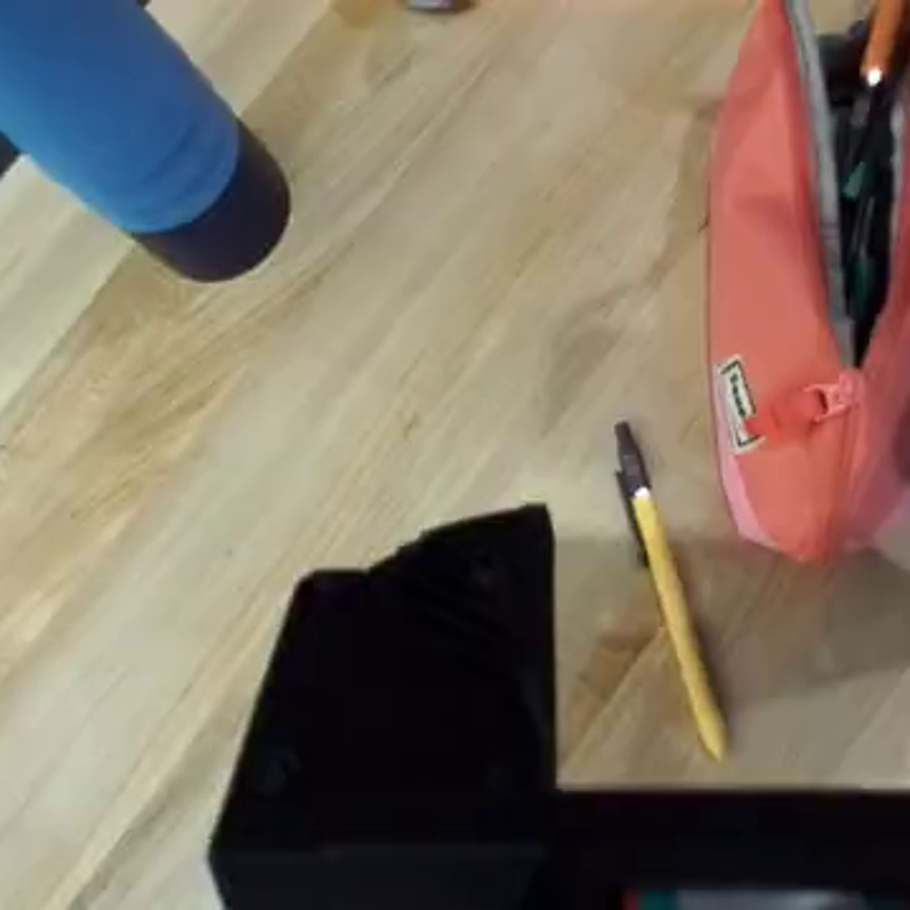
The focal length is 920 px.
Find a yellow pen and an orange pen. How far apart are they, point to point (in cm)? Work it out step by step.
Yellow pen: pixel (671, 607), depth ≈ 38.8 cm
Orange pen: pixel (878, 39), depth ≈ 34.4 cm
Gap across the image ≈ 23.1 cm
Depth gap = 38.8 − 34.4 = 4.4 cm
Straight-line distance = √(gap across the image² + depth gap²) = √(23.1² + 4.4²) = 23.5 cm
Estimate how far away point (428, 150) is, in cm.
45.2
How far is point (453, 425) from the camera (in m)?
0.424
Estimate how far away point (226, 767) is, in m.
0.406
